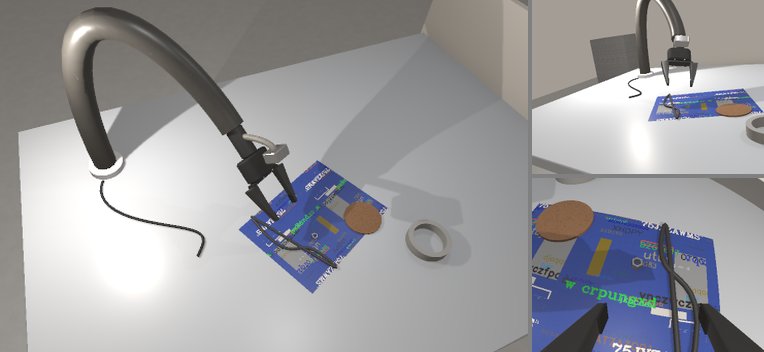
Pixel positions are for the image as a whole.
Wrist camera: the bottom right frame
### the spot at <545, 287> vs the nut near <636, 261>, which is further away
the nut near <636, 261>

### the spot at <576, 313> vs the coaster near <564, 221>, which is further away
the coaster near <564, 221>

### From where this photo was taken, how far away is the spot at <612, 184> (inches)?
12.5 in

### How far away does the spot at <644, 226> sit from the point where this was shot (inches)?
10.3 in

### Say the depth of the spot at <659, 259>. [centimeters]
23.0 cm

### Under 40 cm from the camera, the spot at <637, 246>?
yes

